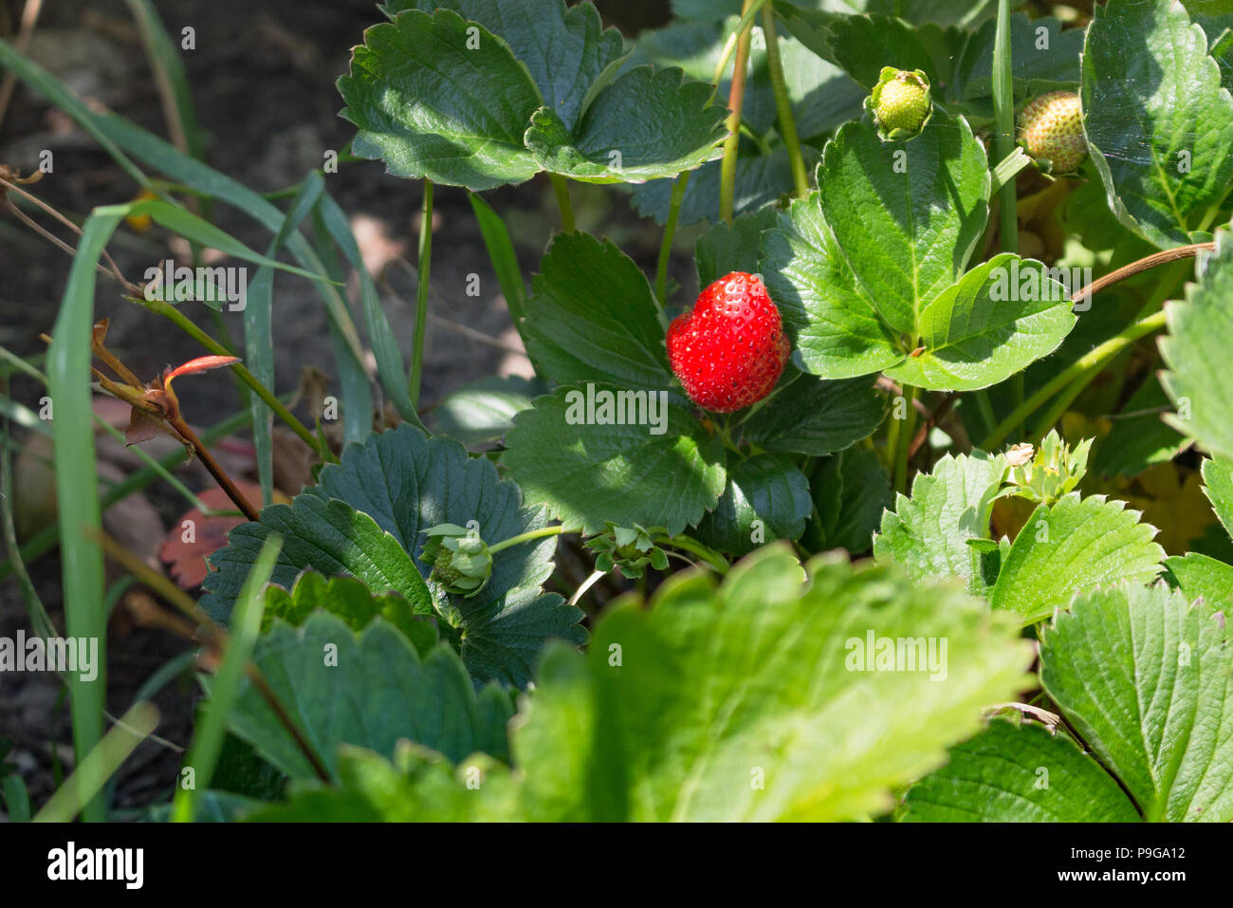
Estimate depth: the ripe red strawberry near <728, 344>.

Maybe 0.281 metres.

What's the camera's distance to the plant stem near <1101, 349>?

Approximately 0.296 metres.

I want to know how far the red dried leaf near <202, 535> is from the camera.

Its depth is about 0.383 metres.

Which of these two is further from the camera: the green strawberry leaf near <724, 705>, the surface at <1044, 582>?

The surface at <1044, 582> is more distant.

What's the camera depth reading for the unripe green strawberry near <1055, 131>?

It's 0.291 metres away.

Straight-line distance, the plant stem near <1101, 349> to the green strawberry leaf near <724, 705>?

That's roughly 0.133 metres.

